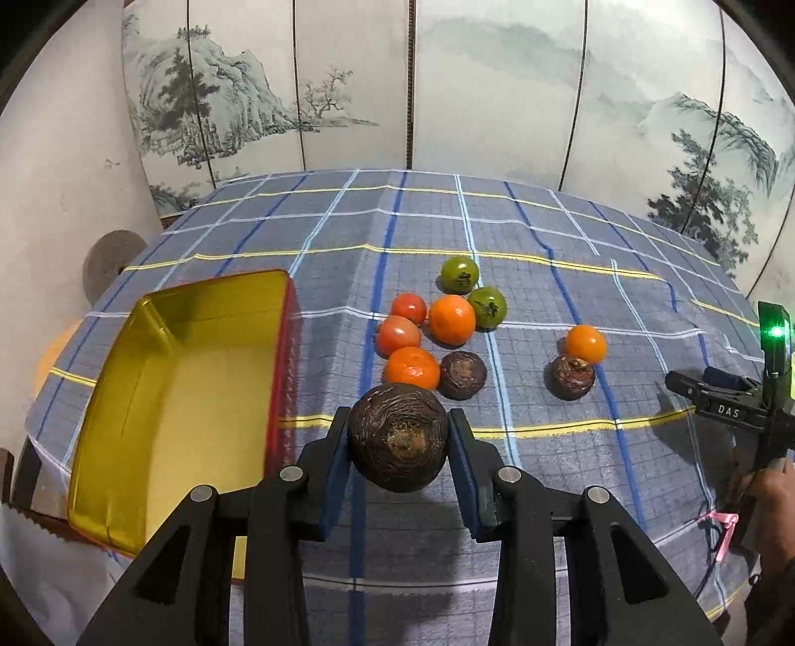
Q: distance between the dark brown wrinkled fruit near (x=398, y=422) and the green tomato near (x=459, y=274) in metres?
I get 0.207 metres.

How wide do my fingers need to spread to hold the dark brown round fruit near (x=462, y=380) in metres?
The dark brown round fruit near (x=462, y=380): about 0.033 metres.

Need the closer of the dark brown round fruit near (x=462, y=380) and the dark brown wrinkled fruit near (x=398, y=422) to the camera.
That would be the dark brown wrinkled fruit.

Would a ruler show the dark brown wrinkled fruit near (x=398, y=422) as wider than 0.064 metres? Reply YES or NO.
NO

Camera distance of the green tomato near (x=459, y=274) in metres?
0.279 metres or so.

